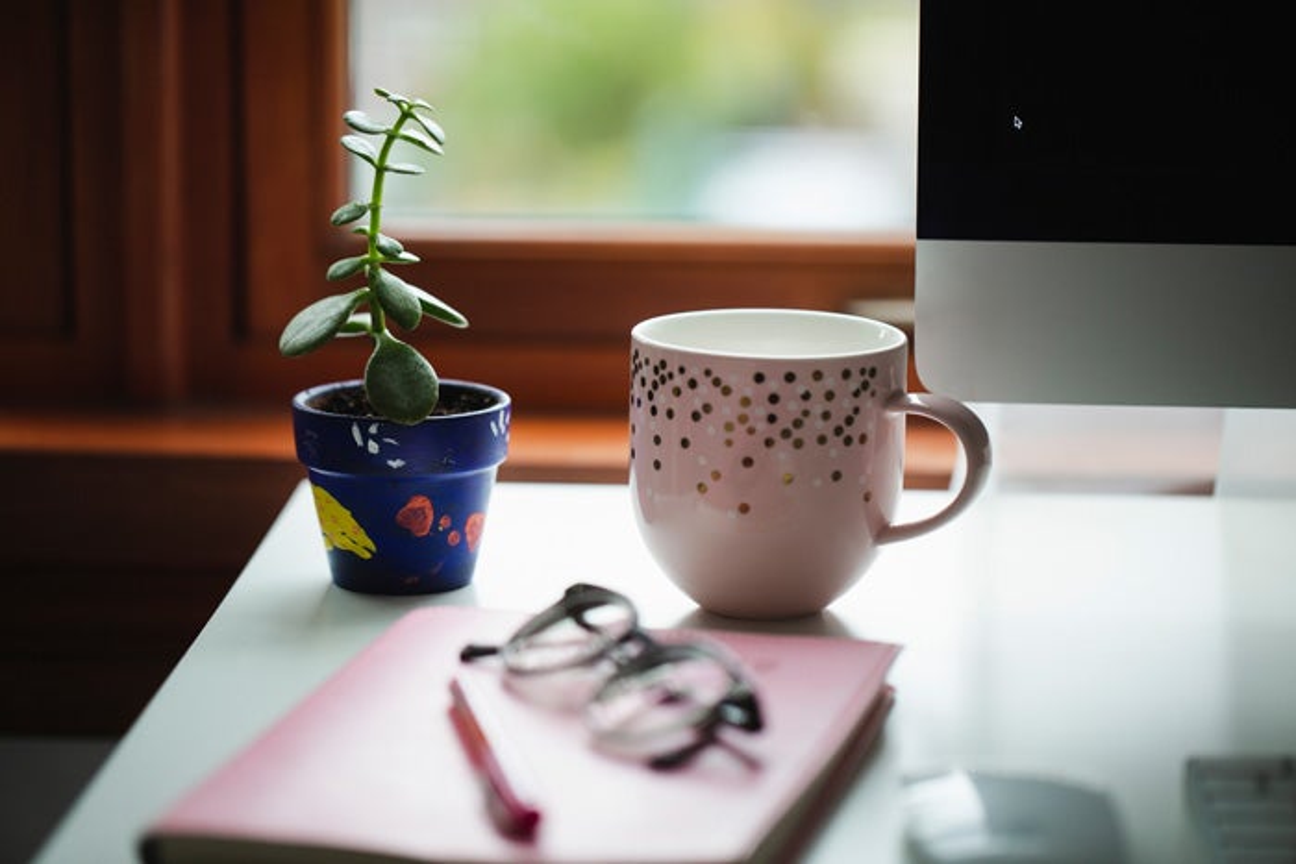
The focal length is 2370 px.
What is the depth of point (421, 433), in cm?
84.7
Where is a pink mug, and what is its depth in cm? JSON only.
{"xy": [778, 454], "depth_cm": 80.6}
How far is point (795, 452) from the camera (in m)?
0.806
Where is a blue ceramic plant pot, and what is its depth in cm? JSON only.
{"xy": [402, 485], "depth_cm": 85.4}
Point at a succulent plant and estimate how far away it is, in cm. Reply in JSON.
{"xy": [380, 287], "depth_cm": 84.8}
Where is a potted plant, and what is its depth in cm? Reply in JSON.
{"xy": [398, 404], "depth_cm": 83.2}
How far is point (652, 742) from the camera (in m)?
0.695
